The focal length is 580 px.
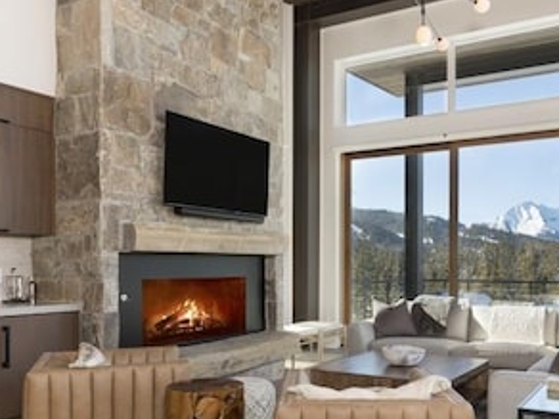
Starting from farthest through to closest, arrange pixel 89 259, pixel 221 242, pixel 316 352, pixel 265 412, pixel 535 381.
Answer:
1. pixel 316 352
2. pixel 221 242
3. pixel 89 259
4. pixel 265 412
5. pixel 535 381

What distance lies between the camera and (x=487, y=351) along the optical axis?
4928 millimetres

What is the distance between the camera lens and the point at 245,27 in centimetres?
630

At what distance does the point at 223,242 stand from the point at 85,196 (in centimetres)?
135

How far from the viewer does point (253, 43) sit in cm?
640

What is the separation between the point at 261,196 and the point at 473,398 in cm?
310

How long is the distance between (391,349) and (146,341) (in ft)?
7.22

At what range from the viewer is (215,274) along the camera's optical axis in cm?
582

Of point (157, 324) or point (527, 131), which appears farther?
point (527, 131)

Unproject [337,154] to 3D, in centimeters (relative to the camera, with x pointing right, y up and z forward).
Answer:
(80, 72, 780)

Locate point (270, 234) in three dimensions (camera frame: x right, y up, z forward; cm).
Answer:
(-7, -28, 628)

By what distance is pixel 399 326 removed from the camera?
5.59m

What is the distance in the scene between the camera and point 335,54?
7.87 meters

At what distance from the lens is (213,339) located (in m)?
5.68

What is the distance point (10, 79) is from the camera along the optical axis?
15.6 ft

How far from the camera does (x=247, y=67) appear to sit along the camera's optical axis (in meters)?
6.30

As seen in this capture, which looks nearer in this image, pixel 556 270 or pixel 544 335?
pixel 544 335

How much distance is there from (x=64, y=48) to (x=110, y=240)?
161 centimetres

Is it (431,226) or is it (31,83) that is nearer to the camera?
(31,83)

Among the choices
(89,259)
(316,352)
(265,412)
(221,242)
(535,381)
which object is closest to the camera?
(535,381)

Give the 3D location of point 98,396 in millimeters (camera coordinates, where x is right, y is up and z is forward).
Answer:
(-908, -961, 2993)

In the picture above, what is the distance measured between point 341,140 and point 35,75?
12.8 feet

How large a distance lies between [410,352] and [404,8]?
4889 millimetres
